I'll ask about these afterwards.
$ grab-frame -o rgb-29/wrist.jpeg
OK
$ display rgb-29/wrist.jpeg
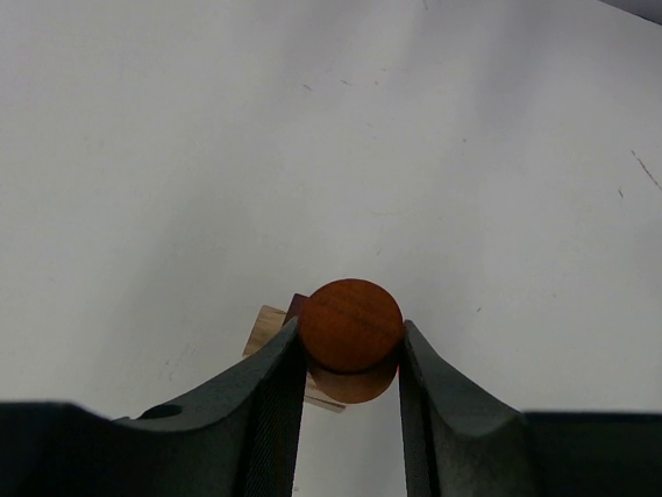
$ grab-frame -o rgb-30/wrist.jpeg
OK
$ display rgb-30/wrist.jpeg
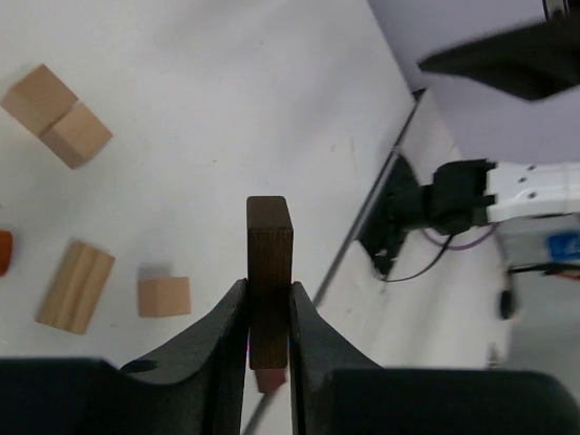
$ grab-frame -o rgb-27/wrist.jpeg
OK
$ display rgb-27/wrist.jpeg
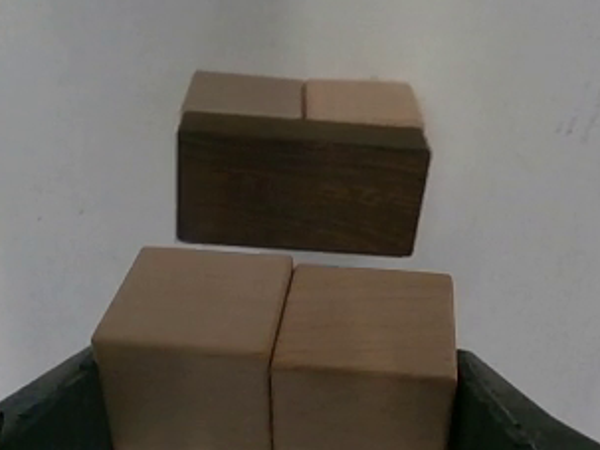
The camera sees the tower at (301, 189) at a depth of 188 millimeters.
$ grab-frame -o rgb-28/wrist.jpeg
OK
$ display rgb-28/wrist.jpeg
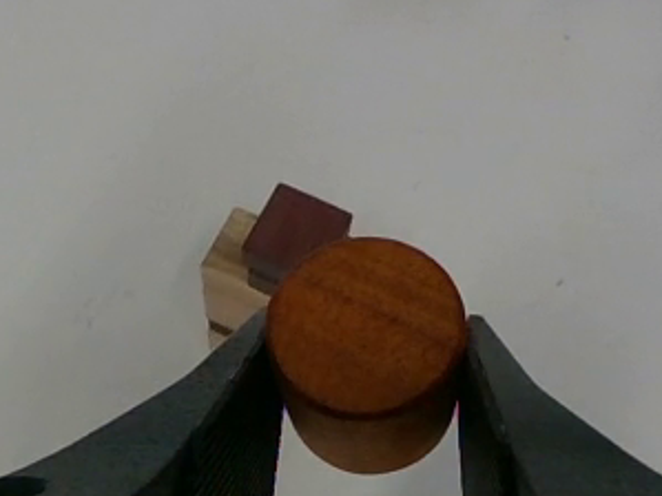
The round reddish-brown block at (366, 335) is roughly 27 millimeters across.
